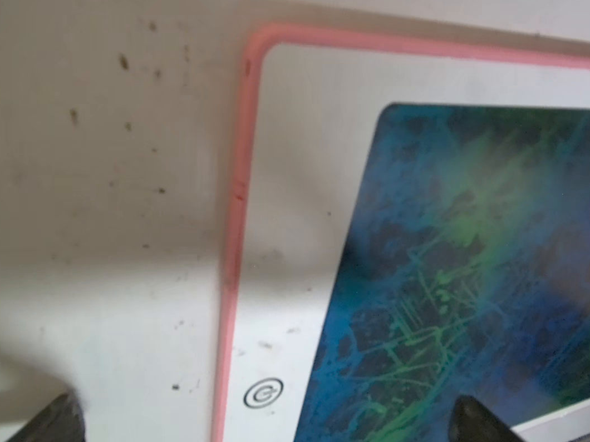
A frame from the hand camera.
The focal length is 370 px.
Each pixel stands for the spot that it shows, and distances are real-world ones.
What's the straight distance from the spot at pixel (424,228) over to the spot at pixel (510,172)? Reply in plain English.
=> Around 2.8 cm.
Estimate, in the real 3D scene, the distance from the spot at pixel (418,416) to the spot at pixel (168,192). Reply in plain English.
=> Estimated: 15.3 cm.
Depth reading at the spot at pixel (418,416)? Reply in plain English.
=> 17.3 cm from the camera.
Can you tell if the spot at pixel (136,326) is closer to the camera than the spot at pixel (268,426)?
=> Yes.
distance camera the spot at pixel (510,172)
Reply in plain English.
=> Around 11.0 cm.
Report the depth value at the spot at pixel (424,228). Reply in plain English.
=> 10.8 cm or so.
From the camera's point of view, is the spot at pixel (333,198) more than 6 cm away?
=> Yes.
